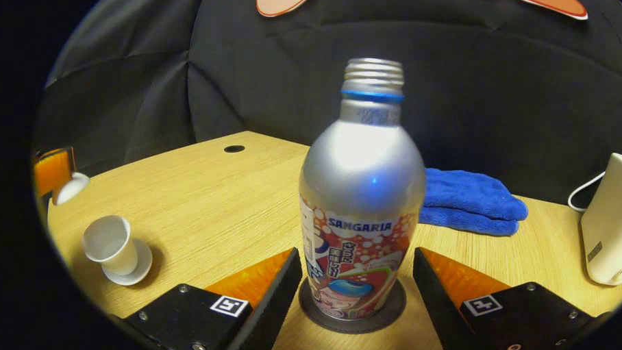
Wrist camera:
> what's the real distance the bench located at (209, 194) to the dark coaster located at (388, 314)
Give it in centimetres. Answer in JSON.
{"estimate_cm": 28.8}
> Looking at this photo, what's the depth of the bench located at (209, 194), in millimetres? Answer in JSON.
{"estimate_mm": 309}
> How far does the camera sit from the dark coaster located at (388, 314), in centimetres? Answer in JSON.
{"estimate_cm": 12.2}
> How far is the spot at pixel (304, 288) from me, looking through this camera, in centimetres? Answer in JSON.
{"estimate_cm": 15.6}
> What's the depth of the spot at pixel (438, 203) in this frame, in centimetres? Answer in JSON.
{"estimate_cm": 23.3}
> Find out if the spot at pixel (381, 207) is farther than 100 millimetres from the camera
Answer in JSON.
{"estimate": false}
